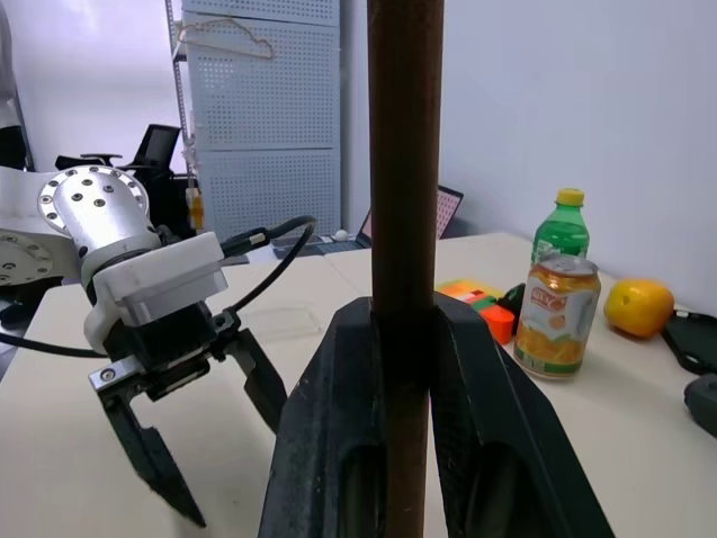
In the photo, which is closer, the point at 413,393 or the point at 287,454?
the point at 287,454

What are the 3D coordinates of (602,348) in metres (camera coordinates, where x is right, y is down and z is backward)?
(0.272, 0.088, -0.495)

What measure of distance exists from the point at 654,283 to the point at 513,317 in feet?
0.553

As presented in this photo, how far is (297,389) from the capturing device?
7.0cm

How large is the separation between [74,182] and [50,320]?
34.8 cm

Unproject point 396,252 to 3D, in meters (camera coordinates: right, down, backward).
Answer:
(0.007, -0.003, -0.081)

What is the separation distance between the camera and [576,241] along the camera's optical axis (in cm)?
53.9

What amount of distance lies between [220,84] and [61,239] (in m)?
1.186

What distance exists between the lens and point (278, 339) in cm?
49.2

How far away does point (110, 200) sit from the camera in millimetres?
257

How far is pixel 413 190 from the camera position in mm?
77

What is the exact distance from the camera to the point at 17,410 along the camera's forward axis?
36.9 cm

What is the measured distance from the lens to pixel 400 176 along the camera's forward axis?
0.076 meters

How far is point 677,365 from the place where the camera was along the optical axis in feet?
1.539

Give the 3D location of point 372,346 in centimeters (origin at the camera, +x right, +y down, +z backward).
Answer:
(0.2, 1.3, -7.6)

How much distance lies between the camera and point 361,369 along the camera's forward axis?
0.070 m

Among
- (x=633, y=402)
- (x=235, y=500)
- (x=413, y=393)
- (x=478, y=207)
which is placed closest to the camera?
(x=413, y=393)

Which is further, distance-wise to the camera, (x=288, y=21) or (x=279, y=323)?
(x=288, y=21)

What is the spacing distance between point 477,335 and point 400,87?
43 millimetres

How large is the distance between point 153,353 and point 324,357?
178 mm

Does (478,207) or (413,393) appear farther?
(478,207)

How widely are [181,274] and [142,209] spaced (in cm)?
10.5

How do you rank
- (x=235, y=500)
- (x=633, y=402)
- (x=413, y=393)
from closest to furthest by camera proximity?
(x=413, y=393)
(x=235, y=500)
(x=633, y=402)
